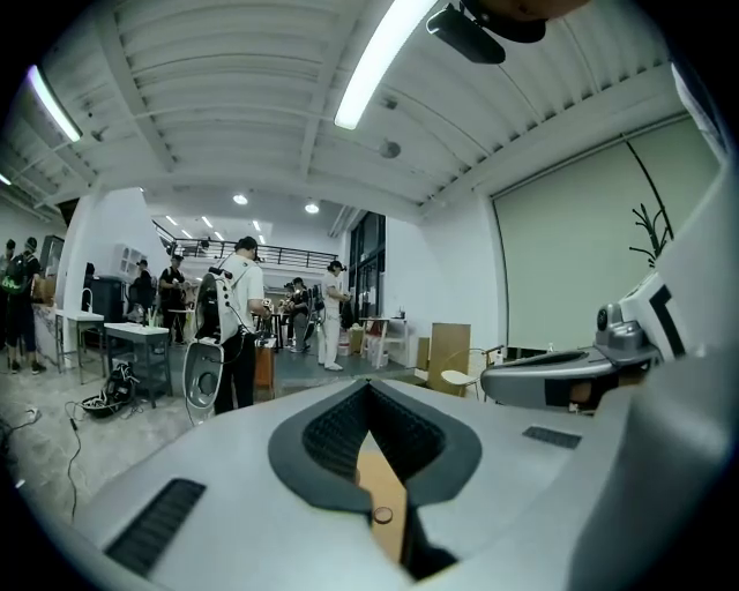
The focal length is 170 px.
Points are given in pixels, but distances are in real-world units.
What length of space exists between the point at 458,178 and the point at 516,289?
1.58 meters

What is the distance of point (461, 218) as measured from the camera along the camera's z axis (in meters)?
2.03

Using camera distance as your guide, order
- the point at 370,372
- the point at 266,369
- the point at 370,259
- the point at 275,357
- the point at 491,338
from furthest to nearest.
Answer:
the point at 370,259 > the point at 275,357 > the point at 370,372 > the point at 491,338 > the point at 266,369

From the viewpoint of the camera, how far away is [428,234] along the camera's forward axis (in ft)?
8.56

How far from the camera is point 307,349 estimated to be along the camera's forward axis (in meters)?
3.42

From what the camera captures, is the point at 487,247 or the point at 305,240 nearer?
the point at 487,247

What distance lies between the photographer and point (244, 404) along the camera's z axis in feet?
3.37

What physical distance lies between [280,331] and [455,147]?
12.845 ft

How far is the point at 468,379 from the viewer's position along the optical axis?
59.36 inches

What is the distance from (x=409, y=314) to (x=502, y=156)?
100.72 inches

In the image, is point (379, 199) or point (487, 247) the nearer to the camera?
point (487, 247)

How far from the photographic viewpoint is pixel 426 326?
2533mm

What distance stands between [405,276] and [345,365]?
183.3cm

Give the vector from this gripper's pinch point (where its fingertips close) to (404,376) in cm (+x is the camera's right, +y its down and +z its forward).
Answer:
(52.8, 112.4, 224.3)

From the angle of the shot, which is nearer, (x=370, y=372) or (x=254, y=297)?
(x=254, y=297)

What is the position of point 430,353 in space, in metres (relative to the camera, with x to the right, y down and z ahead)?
(0.901, 0.844, 2.366)

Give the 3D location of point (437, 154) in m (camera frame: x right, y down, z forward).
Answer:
(0.797, -1.621, 1.604)

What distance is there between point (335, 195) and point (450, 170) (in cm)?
154.8

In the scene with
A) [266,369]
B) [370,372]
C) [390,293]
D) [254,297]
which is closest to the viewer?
[254,297]

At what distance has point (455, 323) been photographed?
2055mm

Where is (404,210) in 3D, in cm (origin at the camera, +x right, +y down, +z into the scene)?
(58.6, -133.2, 255.9)

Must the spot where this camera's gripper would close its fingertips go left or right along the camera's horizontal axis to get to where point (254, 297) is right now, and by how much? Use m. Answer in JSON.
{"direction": "left", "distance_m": 0.818}

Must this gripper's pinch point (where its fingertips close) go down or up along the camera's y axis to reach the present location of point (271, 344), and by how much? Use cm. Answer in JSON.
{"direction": "down", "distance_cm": 40.6}

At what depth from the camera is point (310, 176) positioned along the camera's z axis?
1.94m

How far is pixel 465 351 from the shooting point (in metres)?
1.86

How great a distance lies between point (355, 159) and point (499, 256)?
79.62 inches

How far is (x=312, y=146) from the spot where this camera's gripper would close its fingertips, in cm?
211.8
